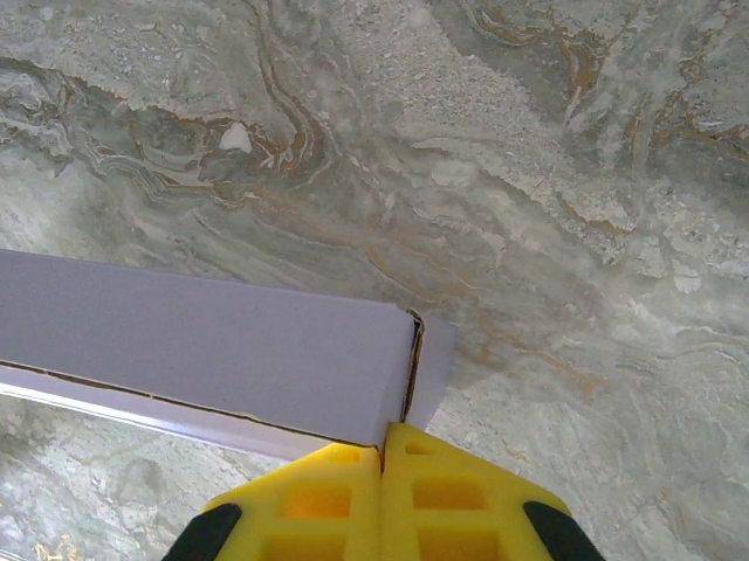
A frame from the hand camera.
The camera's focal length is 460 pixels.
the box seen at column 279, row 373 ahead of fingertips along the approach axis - 1.6cm
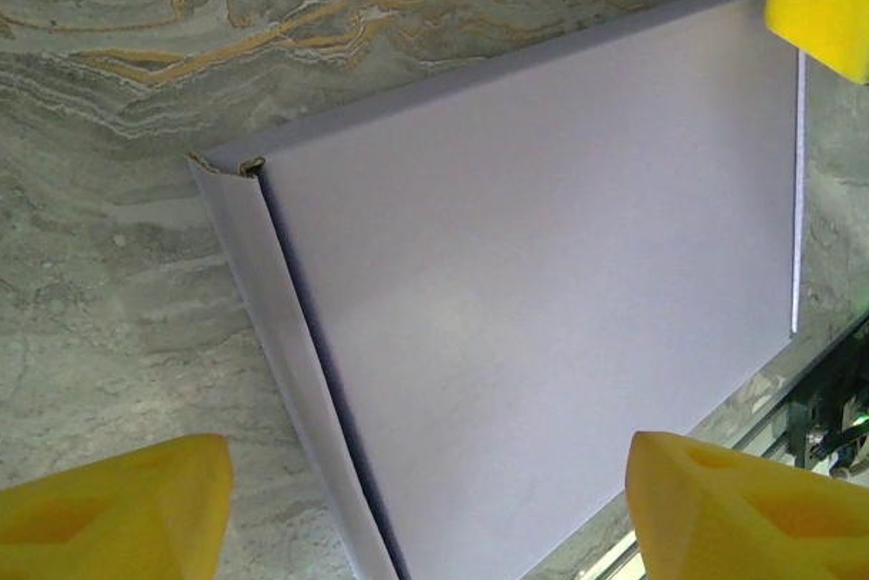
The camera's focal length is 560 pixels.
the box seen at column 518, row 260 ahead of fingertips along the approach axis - 6.0cm
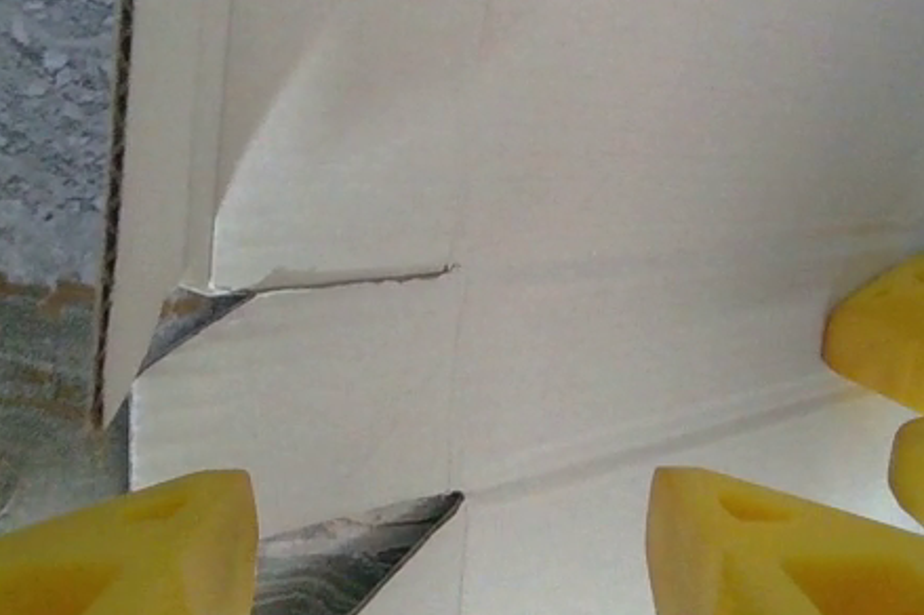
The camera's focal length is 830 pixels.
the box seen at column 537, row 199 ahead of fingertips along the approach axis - 5.9cm
